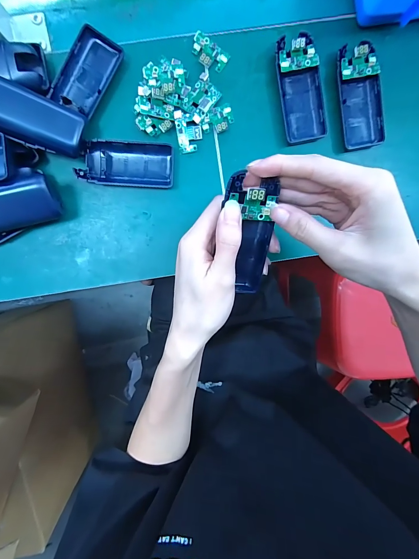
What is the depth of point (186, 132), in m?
0.30
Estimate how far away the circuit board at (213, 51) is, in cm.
29.3
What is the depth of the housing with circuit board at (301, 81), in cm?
29.9
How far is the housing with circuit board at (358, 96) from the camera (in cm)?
30.3
